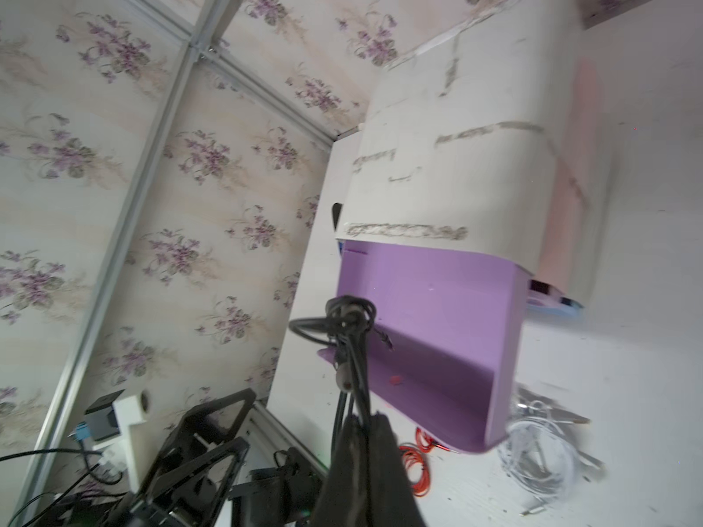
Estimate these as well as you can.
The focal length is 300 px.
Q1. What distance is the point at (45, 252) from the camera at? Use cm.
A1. ~54.9 cm

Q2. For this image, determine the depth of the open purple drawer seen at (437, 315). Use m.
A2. ~0.288 m

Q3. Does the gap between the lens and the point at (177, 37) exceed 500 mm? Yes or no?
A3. yes

